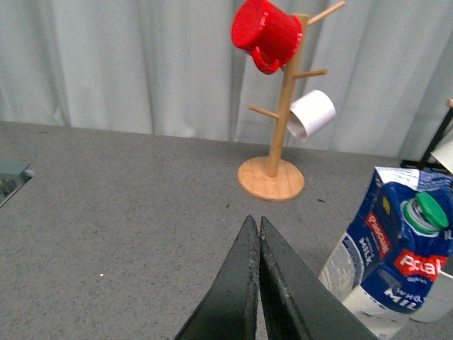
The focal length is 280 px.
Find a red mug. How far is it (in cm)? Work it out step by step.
Location: (266, 32)
Edges: (246, 52), (285, 12)
Size in pixels = √((285 − 246)² + (52 − 12)²) = 56 px
True size ≈ 7.0 cm
Distance = focal length × true size ÷ size in pixels = 280 × 7.0 ÷ 56 = 35.0 cm
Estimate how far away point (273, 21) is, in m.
0.347
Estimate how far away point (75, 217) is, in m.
0.449
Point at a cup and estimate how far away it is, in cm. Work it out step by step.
Location: (313, 110)
Edges: (297, 100), (320, 128)
Size in pixels = √((320 − 297)² + (128 − 100)²) = 36 px
True size ≈ 6.1 cm
Distance = focal length × true size ÷ size in pixels = 280 × 6.1 ÷ 36 = 47.4 cm
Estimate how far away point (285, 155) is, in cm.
64.0
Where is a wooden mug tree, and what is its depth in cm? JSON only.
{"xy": [270, 178], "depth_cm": 54.4}
